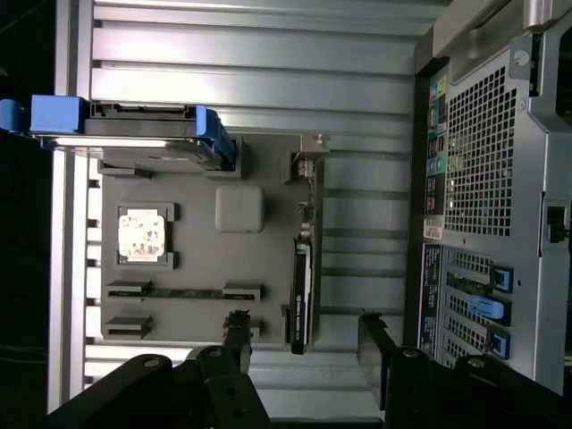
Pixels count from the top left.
Operator: When you look at this picture and think about how far things are from the camera, which would you say is nearer, the hard drive seen at (135, 135) or the square chip seen at (143, 233)?
Robot: the hard drive
Operator: Please report the distance between the lens and the gpu seen at (302, 278).
Robot: 27.5 cm
Operator: From this vantage point, how far off is the tray seen at (206, 259)?
Robot: 34.8 cm
Operator: Who's farther from the camera here, the point at (333, 290) or the point at (31, 411)?
Robot: the point at (31, 411)
Operator: What's the distance from my viewpoint to the point at (87, 15)?
Robot: 34.8 cm
Operator: Is the point at (561, 276) or the point at (91, 169) the nearer one?
Robot: the point at (561, 276)
